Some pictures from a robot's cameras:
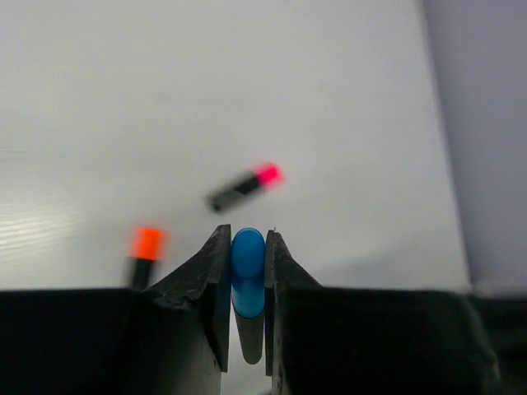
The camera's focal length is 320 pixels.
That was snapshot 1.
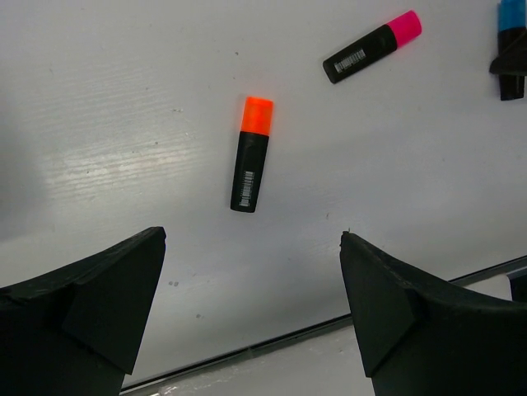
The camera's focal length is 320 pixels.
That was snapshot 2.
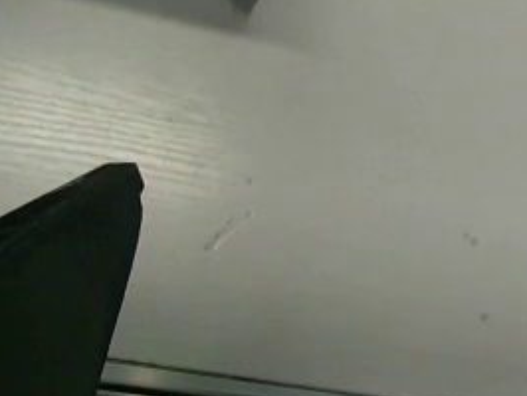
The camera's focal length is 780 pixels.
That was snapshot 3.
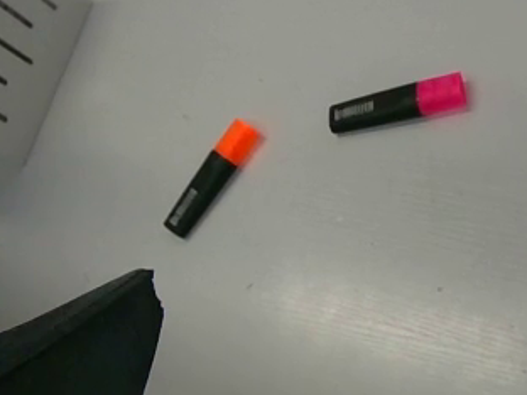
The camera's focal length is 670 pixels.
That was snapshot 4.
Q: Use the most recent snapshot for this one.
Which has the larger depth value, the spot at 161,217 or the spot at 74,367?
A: The spot at 161,217
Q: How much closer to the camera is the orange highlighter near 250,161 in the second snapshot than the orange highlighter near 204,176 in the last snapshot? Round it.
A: 10 inches
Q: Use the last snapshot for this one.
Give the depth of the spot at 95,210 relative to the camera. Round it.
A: Approximately 24 inches
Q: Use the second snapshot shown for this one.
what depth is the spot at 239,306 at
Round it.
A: Approximately 13 inches
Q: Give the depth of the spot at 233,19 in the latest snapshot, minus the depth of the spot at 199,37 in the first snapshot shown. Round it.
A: 8 inches
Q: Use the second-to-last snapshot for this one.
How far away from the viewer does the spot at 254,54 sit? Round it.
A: Approximately 15 inches
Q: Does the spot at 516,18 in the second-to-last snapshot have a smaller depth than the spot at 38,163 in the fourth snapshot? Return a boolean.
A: True
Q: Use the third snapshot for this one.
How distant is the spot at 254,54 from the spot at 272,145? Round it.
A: Approximately 2 inches
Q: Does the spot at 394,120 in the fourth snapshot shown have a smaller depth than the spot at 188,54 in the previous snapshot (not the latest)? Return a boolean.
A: False
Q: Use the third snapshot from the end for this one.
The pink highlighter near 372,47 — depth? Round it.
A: Approximately 12 inches
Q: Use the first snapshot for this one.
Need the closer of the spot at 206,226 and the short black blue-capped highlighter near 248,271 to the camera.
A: The short black blue-capped highlighter near 248,271
